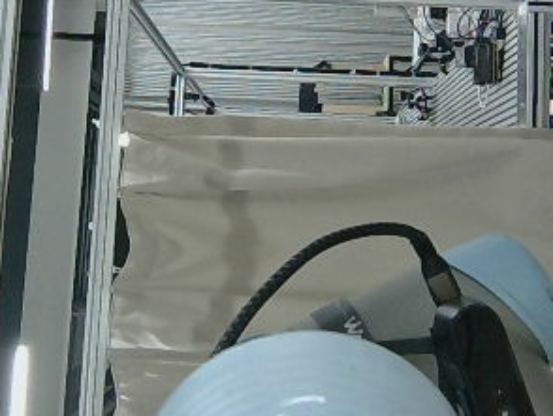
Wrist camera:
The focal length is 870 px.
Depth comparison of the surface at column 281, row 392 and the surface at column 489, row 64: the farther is the surface at column 489, row 64.
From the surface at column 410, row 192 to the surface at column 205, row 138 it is 46 centimetres.
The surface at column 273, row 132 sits 192 centimetres from the camera.
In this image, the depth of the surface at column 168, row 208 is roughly 193 centimetres.
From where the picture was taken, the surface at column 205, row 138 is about 192 centimetres away.
